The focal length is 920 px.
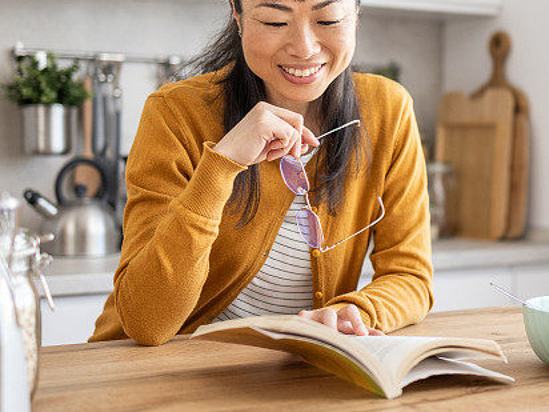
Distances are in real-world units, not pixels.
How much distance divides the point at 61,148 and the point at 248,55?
4.24ft

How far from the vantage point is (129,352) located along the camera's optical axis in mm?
1313

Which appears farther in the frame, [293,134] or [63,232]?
[63,232]

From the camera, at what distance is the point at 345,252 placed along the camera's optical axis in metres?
1.70

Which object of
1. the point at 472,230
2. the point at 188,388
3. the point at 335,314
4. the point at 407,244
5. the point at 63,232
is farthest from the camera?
the point at 472,230

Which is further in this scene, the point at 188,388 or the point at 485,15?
the point at 485,15

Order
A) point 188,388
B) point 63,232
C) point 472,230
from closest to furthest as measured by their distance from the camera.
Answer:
point 188,388 → point 63,232 → point 472,230

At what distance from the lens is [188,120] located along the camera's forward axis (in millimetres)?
1609

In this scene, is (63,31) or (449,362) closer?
(449,362)

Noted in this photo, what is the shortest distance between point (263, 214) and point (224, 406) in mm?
626

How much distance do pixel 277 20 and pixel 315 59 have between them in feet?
0.30

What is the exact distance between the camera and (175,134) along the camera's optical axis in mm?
1575

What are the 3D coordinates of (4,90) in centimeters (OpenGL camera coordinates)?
(-78, 34, -275)

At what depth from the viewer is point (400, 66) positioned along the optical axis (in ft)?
10.7

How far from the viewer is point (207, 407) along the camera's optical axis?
1016mm

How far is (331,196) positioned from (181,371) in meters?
0.56

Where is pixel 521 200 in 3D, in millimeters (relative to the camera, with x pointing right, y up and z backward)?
(792, 15, -2915)

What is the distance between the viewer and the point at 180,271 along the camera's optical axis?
1416 millimetres

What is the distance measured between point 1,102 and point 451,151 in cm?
144

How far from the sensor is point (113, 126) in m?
2.81

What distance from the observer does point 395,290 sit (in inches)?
60.0

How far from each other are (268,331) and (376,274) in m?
0.59

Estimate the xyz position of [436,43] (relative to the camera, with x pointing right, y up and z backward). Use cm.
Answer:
(59, 59, -332)
